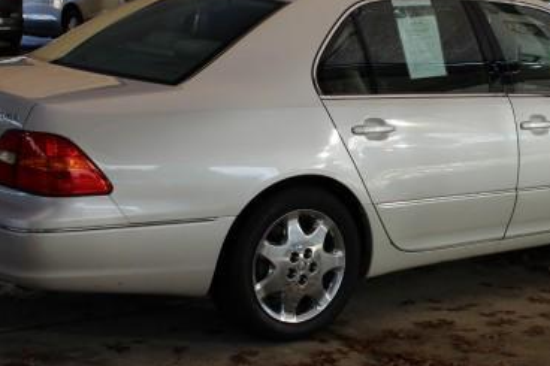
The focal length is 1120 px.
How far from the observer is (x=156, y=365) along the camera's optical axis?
4.77 meters

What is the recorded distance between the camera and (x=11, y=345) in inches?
195

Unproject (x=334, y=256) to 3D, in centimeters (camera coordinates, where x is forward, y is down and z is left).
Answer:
(505, 33, -27)

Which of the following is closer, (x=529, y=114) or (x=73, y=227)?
(x=73, y=227)

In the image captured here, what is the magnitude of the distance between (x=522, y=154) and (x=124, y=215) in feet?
6.96

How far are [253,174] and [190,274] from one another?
0.49 m

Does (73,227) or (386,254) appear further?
(386,254)

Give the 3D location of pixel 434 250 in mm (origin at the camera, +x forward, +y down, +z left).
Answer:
(5379, 324, -766)

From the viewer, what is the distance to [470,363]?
483 cm

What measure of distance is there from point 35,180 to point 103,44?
1.34 metres

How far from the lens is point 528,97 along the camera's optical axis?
565 cm

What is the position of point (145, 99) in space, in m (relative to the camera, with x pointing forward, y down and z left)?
(4.67, -0.35, 0.54)

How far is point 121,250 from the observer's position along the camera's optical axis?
4.52 meters

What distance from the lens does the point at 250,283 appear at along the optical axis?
483cm

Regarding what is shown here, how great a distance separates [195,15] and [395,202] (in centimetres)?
132

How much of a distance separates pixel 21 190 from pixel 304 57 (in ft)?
4.57

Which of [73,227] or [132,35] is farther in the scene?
[132,35]

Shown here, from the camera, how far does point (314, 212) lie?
4.96 m

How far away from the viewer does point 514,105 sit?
5574mm

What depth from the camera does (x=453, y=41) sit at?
5543 mm

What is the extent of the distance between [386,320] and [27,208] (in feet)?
6.20
